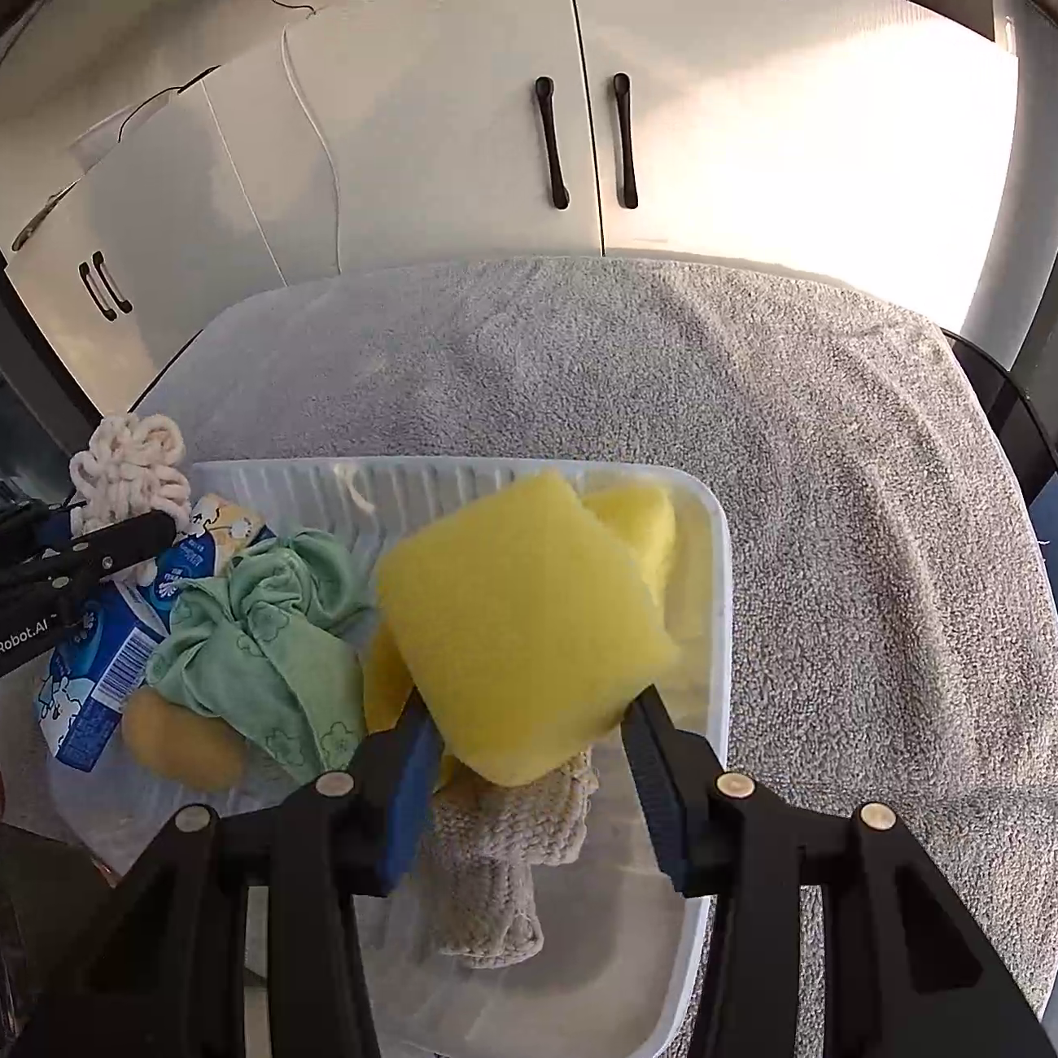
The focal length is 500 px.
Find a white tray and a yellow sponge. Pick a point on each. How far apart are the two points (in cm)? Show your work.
White tray: at (609, 982), depth ~ 11.0 cm
Yellow sponge: at (523, 618), depth ~ 10.9 cm
Difference across the image ~ 11.7 cm
Depth difference = 11.0 - 10.9 = 0.1 cm
Straight-line distance = sqrt(difference across the image**2 + depth difference**2) = sqrt(11.7**2 + 0.1**2) = 11.7 cm
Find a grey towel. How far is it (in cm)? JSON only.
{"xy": [898, 652], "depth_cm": 14.8}
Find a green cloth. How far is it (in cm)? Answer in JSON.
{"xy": [252, 652], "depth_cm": 13.4}
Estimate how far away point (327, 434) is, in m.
0.256
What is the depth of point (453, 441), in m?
0.236
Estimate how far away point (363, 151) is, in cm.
33.0
